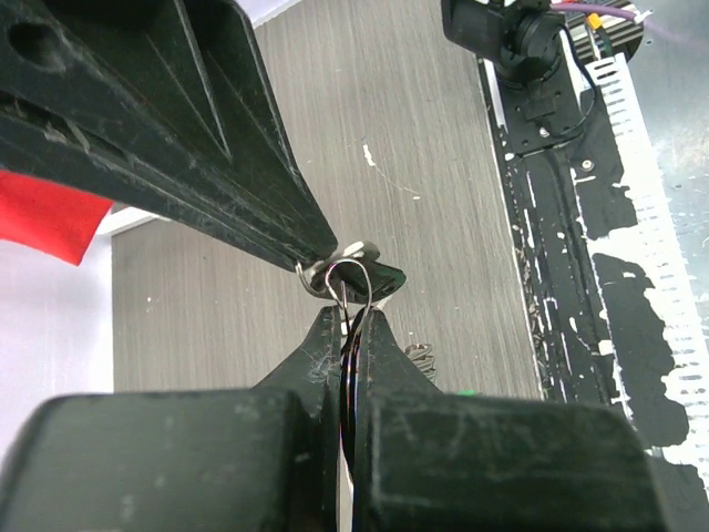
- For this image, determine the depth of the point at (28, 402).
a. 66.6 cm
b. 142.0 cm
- a. 66.6 cm
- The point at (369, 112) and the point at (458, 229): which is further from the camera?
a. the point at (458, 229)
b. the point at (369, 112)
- b. the point at (369, 112)
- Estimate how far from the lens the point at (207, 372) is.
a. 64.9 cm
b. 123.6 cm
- a. 64.9 cm
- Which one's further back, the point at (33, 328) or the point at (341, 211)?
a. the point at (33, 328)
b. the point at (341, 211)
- a. the point at (33, 328)
